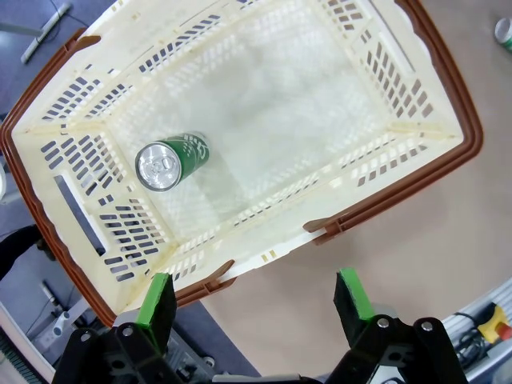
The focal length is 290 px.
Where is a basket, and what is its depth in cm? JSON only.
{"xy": [331, 106], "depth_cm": 36.5}
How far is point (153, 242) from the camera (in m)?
0.40
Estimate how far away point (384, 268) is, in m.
0.42
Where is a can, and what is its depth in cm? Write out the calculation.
Pixel: (168, 160)
Endpoints: (162, 139), (182, 179)
Size in pixels = √((182 - 162)² + (179 - 139)²) = 45 px
Physical size ≈ 4.5 cm
Distance from the camera = focal length × physical size / size in pixels = 290 × 4.5 / 45 = 29.0 cm
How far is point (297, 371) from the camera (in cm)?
49.8
